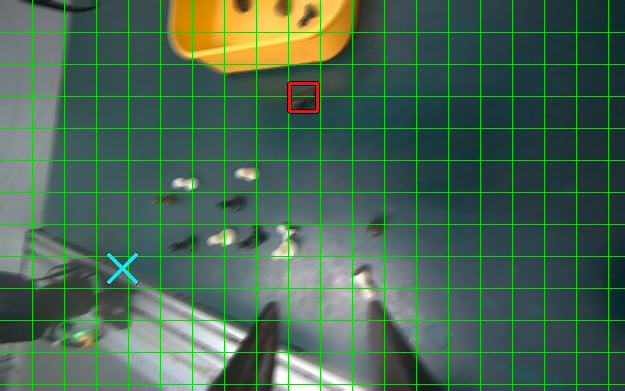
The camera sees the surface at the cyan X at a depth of 0.406 metres.
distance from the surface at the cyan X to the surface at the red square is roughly 0.440 metres
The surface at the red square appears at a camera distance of 0.282 metres.
